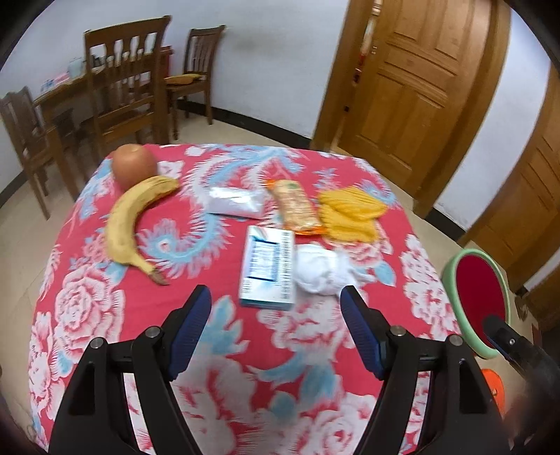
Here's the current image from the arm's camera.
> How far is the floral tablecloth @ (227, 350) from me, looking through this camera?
approximately 16.6 cm
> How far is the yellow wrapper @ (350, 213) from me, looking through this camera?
approximately 27.0 cm
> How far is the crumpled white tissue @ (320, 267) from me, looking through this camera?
approximately 18.7 cm
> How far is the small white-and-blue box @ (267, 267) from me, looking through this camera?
approximately 20.7 cm
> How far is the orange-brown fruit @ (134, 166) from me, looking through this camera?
approximately 23.6 cm
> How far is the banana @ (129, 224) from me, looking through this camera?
approximately 20.4 cm
